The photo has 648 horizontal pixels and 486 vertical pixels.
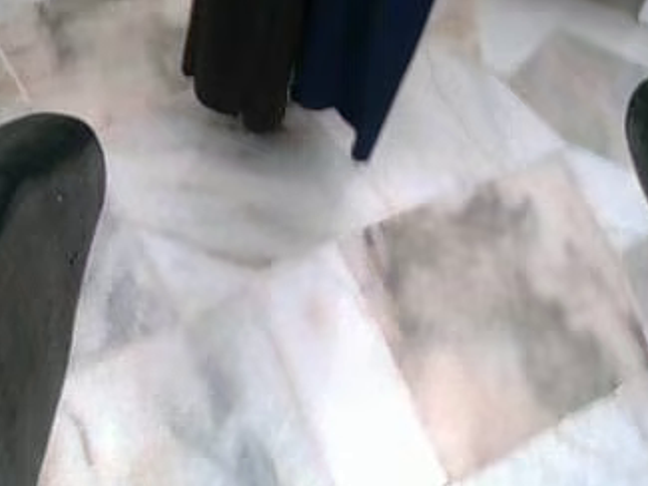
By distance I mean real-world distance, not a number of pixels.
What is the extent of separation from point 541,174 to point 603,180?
87 mm

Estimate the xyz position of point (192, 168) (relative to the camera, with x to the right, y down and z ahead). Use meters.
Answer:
(-0.167, -0.096, 1.015)

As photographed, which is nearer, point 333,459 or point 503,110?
point 333,459

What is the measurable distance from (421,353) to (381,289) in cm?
8.8

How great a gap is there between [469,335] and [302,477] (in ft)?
0.831

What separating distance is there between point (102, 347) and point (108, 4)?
60.0cm

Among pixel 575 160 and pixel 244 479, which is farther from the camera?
pixel 575 160

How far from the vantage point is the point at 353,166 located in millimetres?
1058

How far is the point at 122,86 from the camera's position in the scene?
42.93 inches

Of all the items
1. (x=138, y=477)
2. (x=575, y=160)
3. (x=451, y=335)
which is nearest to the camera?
(x=138, y=477)

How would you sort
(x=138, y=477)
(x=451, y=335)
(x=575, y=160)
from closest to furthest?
(x=138, y=477) < (x=451, y=335) < (x=575, y=160)

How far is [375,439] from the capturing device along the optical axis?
0.841m

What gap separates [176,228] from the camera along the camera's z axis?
0.956 metres

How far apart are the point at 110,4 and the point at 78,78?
0.178 metres

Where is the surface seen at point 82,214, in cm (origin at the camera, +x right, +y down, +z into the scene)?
(-2.8, -0.3, 9.4)

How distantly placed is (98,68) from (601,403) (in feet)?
2.532

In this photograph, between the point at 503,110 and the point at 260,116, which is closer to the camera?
the point at 260,116

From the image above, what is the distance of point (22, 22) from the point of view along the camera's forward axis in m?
1.143

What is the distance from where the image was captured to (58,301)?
8.6cm

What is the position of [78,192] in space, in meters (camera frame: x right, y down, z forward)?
(-0.028, -0.006, 0.091)

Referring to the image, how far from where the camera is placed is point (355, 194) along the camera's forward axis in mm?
1030

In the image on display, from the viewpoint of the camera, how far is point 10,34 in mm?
1125

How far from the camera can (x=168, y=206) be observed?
97.2 centimetres
